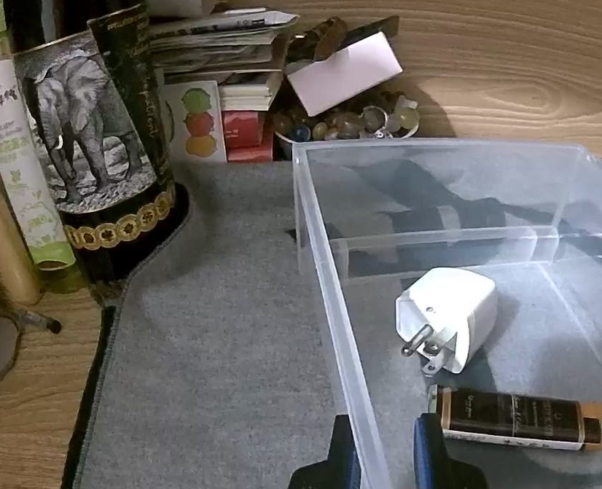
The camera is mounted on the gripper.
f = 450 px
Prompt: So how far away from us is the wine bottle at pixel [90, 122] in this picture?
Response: 182mm

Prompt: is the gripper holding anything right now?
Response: no, its jaws are open on either side of the bin's wall with nothing clearly gripped.

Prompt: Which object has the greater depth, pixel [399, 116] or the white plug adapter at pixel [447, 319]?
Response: Pixel [399, 116]

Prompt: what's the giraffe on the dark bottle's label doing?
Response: the animal on that label is an elephant, not a giraffe, and it looks like it's standing or walking.

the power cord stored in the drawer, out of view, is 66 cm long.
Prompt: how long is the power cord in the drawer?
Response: 66 cm

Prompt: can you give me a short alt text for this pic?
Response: gripper over a clear bin on a cluttered desk

